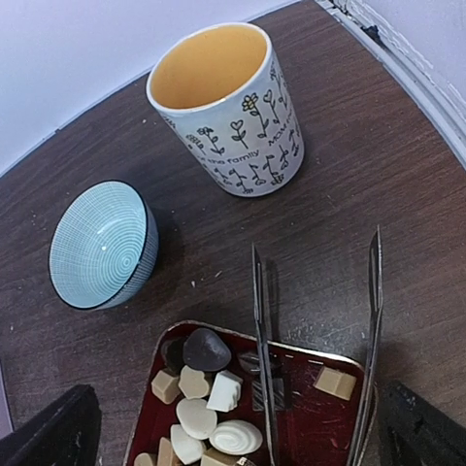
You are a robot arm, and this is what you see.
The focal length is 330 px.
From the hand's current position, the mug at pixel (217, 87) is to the left.
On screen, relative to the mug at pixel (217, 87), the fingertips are lower.
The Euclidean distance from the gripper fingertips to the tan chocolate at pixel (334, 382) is 0.121 metres.
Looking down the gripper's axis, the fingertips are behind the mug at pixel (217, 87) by 0.202 metres.
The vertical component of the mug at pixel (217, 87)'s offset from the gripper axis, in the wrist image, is 0.092 metres up.
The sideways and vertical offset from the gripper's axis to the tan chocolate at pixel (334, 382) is 0.063 metres right and 0.076 metres down.
